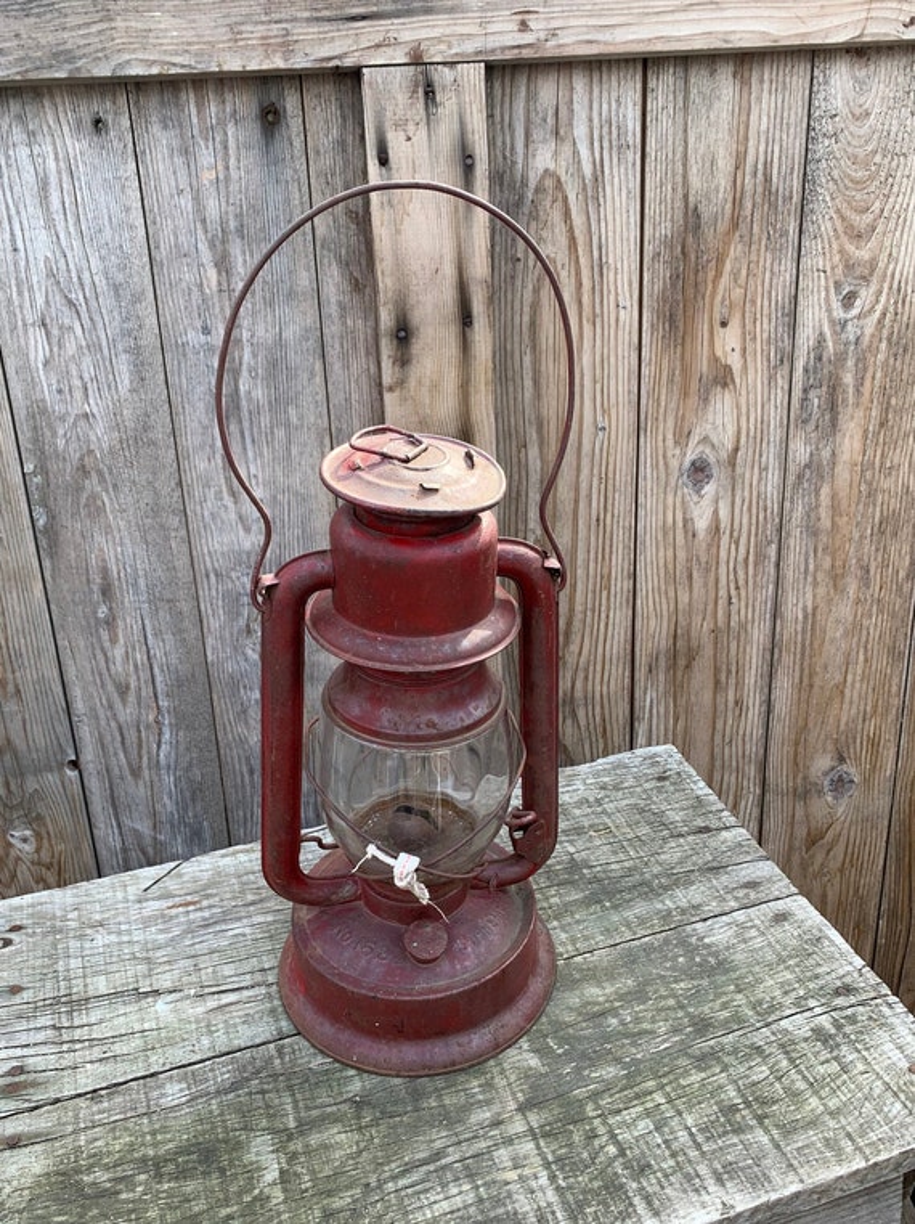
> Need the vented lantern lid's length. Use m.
Measured end to end, the vented lantern lid is approximately 0.084 m.
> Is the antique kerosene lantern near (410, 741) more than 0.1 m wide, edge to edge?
Yes.
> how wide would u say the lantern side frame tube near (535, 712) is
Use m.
To fit around the lantern side frame tube near (535, 712), the fingers should spread 0.018 m.
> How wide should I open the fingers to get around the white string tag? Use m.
The span of the white string tag from edge to edge is 0.017 m.
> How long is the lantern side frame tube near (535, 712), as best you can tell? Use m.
At its longest, the lantern side frame tube near (535, 712) measures roughly 0.165 m.
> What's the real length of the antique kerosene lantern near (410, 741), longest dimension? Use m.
Measured along its longest side, the antique kerosene lantern near (410, 741) is about 0.436 m.
